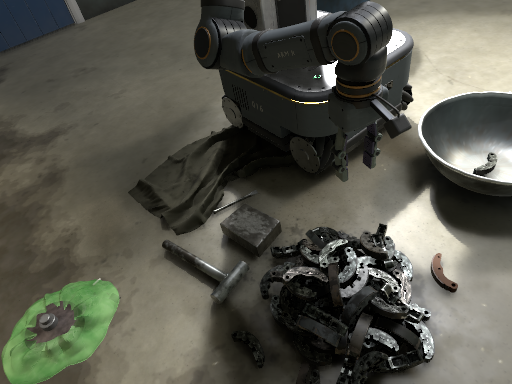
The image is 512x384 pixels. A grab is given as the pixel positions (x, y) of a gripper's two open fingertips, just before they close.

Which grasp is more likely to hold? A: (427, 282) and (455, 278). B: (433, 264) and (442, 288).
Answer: A

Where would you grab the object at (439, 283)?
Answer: [[427, 276], [448, 273]]

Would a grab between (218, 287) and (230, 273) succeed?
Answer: No

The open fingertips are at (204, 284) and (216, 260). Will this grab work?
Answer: Yes

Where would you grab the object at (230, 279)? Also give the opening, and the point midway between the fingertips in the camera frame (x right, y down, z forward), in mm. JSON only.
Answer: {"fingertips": [[192, 272], [204, 258]], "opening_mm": 42, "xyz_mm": [-133, 170, 888]}

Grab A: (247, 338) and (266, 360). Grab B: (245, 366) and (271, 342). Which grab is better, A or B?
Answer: B

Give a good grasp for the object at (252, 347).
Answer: [[245, 352], [261, 337]]

